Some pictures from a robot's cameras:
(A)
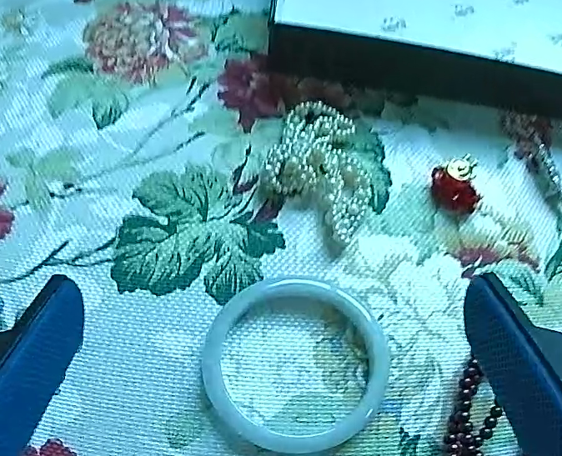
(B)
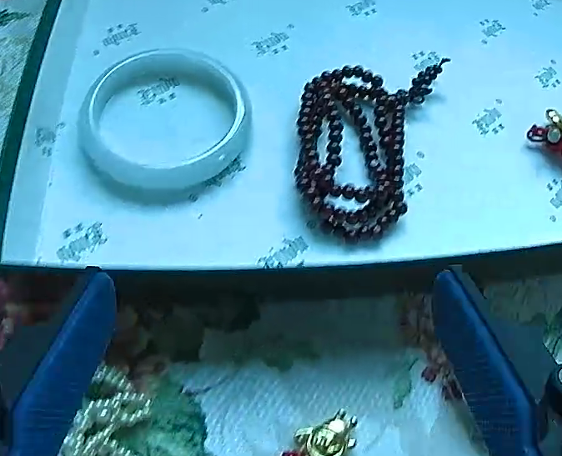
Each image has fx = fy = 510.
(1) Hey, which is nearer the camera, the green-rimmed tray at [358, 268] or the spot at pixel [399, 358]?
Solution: The green-rimmed tray at [358, 268]
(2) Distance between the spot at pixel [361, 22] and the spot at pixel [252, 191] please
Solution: 4.6 inches
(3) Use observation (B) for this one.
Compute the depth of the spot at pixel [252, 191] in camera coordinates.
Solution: 7.6 inches
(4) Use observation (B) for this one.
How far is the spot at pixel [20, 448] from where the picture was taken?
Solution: 2.6 inches
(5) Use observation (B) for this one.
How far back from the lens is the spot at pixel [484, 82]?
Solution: 9.3 inches
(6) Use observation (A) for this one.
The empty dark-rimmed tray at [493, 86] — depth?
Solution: 9.8 inches
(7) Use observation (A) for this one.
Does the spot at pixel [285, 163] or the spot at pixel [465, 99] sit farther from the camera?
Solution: The spot at pixel [465, 99]
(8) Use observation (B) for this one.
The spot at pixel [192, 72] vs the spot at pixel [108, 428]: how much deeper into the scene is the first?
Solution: 2.8 inches
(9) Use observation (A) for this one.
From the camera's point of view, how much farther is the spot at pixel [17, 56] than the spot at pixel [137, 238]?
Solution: 1.7 inches
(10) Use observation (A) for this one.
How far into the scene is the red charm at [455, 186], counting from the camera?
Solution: 8.9 inches
